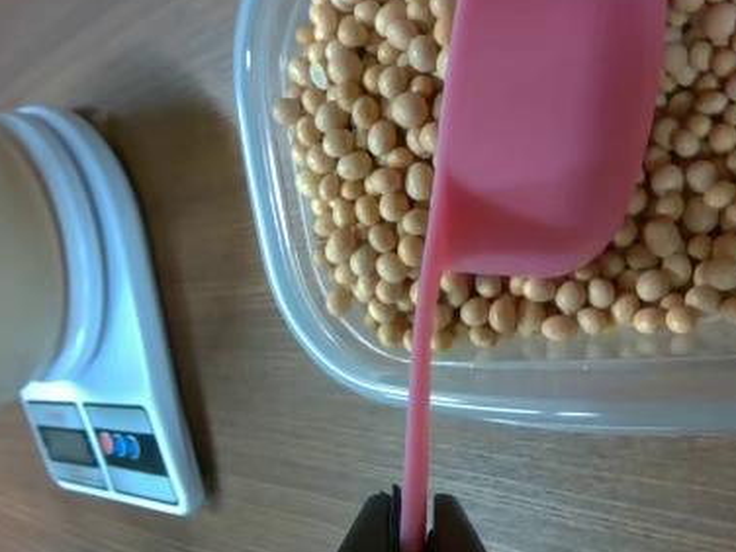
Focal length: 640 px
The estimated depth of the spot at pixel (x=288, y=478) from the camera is 11.3 in.
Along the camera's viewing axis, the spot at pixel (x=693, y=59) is 5.0 in out.
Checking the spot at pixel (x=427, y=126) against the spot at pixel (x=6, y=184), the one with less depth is the spot at pixel (x=427, y=126).
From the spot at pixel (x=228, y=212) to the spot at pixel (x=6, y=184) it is 3.7 in.
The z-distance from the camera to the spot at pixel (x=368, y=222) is 5.9 in.
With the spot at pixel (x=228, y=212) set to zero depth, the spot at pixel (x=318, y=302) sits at -5.0 in.
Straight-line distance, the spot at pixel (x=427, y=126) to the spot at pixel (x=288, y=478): 7.9 in.
